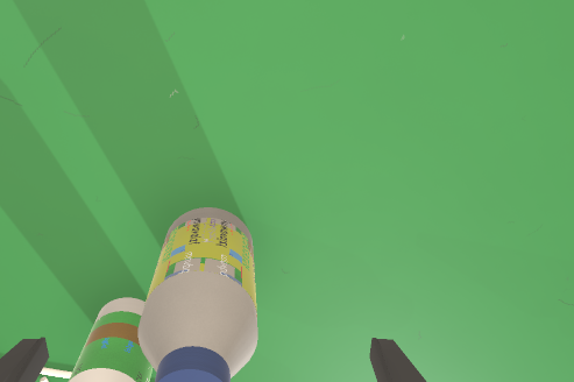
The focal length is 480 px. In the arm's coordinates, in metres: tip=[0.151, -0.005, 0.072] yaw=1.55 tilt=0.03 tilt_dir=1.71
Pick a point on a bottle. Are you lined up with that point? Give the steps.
Bottle: at (199, 316)
Where the gripper would land: (226, 151)
Offset right in the picture ≈ -0.010 m
Offset up in the picture ≈ -0.041 m
Picture right, in the arm's axes = (cos(yaw), sin(yaw)) = (cos(1.55), sin(1.55)) = (0.021, 1.000)
Picture up, in the arm's axes = (-sin(yaw), cos(yaw)) = (-1.000, 0.021)
Move = offset right × picture right + offset up × picture up = -0.010 × (0.021, 1.000) + (-0.041) × (-1.000, 0.021) = (0.041, -0.011) m
Goal = tip + move = (0.151, -0.005) + (0.041, -0.011) = (0.192, -0.016) m
Length of the move = √(0.041² + (-0.011)²) = 0.042 m
Lined up (within 0.02 m)? 0.042 ≥ 0.02, so no
